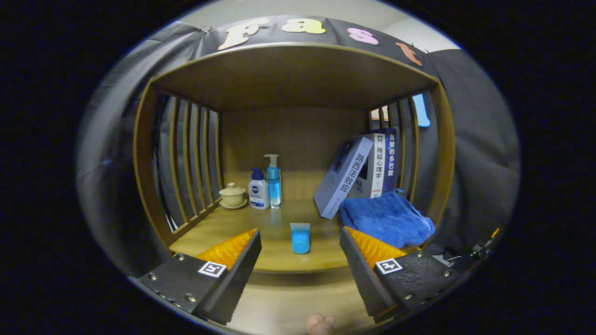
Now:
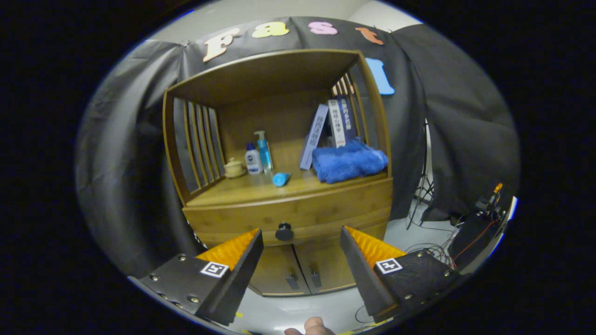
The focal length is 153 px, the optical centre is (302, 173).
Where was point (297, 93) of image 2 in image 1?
[328, 110]
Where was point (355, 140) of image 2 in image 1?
[397, 193]
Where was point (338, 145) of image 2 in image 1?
[373, 194]
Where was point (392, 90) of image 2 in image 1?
[428, 122]
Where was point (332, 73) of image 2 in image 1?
[382, 94]
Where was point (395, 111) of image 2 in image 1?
[428, 149]
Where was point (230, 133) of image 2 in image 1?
[232, 148]
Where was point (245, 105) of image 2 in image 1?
[258, 114]
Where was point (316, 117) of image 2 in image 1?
[356, 155]
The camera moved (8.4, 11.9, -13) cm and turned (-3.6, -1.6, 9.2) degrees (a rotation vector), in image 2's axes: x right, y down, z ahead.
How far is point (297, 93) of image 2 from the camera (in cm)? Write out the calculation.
Match in image 1: (328, 110)
Lens distortion: too large to triangulate
Depth: about 61.0 cm
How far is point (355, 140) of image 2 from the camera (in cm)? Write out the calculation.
Match in image 1: (397, 193)
Lens distortion: too large to triangulate
Depth: about 46.9 cm
